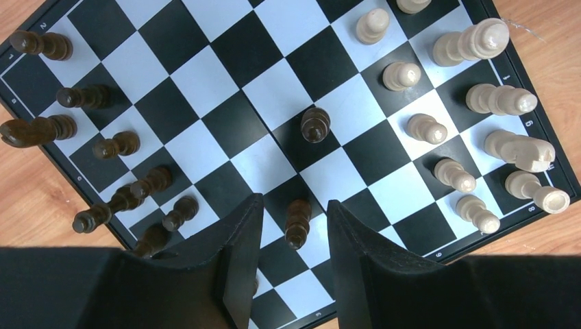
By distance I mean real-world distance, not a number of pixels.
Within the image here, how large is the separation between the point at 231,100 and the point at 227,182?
2.11 inches

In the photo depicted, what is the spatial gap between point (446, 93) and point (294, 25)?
0.10 metres

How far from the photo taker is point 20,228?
23.9 cm

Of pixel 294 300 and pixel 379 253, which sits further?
pixel 294 300

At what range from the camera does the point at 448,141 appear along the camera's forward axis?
6.99 inches

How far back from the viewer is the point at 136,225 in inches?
8.30

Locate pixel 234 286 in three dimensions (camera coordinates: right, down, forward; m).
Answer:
(-0.017, 0.034, 0.084)

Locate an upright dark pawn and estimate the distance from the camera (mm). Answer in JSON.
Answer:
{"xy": [296, 225], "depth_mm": 168}

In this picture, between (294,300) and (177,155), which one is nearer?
(177,155)

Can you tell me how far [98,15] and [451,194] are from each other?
24.3 centimetres

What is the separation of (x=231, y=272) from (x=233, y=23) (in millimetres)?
145

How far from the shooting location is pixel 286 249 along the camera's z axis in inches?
8.12

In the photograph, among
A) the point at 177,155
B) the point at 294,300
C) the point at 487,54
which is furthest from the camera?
the point at 294,300

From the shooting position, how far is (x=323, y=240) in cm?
20.2

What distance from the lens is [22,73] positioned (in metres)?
0.19

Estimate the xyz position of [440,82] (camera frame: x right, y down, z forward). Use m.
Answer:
(0.083, -0.049, 0.169)

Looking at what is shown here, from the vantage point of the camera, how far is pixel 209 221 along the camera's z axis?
205mm

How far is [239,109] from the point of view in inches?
7.18
